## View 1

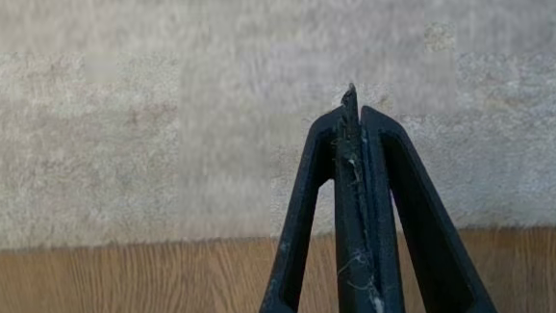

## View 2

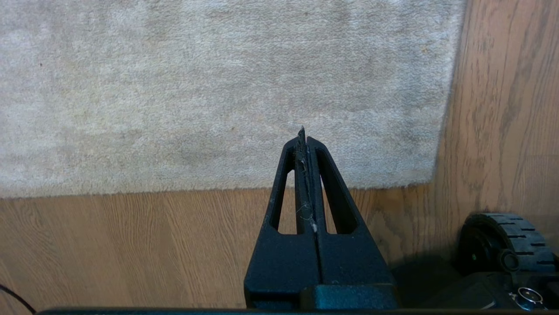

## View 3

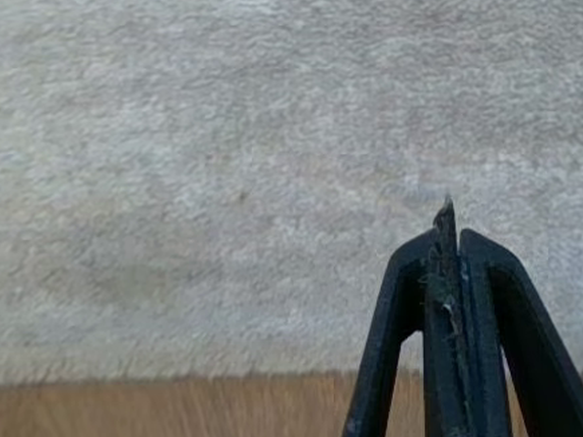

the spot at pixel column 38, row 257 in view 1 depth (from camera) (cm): 56
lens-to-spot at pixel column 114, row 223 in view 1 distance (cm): 53
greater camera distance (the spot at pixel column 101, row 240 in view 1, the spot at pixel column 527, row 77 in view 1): spot at pixel column 101, row 240 in view 1
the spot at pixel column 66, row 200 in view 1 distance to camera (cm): 53
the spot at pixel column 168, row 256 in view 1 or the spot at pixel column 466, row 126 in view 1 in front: spot at pixel column 466, row 126 in view 1
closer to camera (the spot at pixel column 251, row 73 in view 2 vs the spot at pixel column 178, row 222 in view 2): spot at pixel column 251, row 73 in view 2
